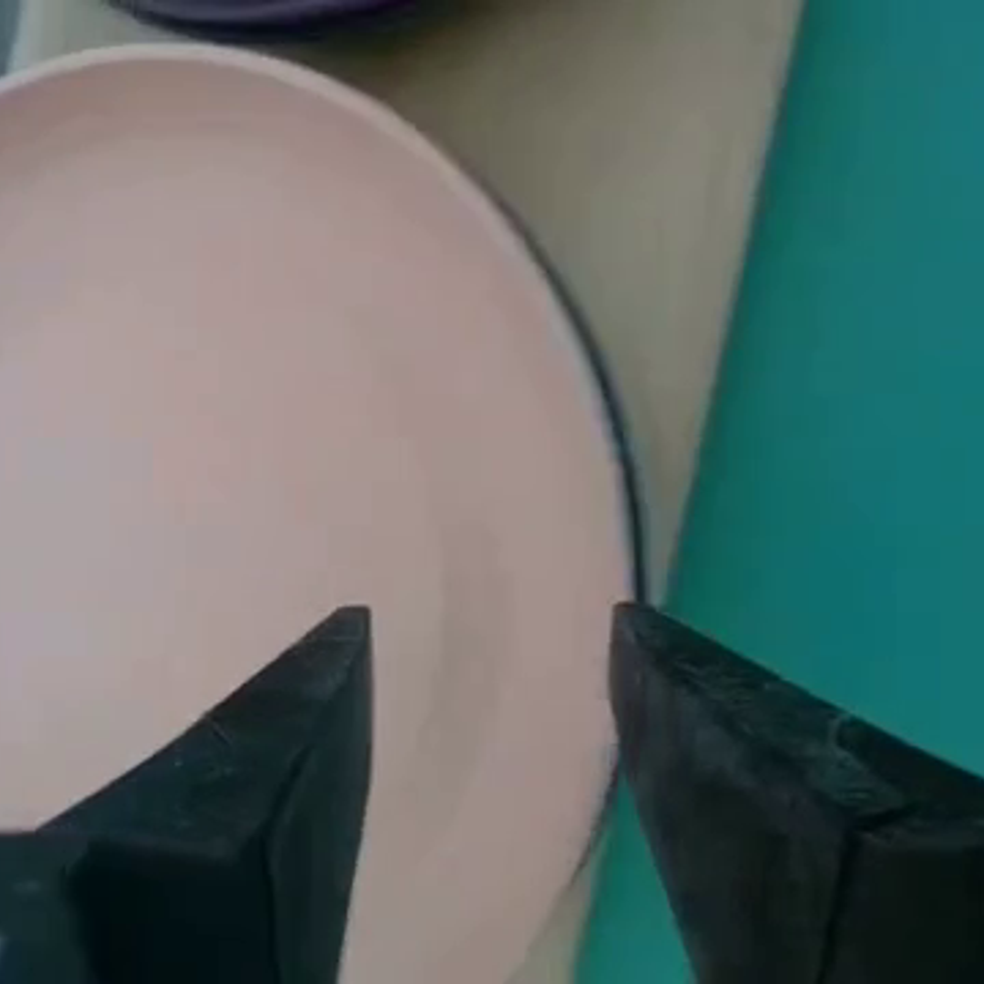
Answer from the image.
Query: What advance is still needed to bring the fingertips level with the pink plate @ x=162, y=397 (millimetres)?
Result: 91 mm more.
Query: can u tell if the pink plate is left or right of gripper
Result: Left.
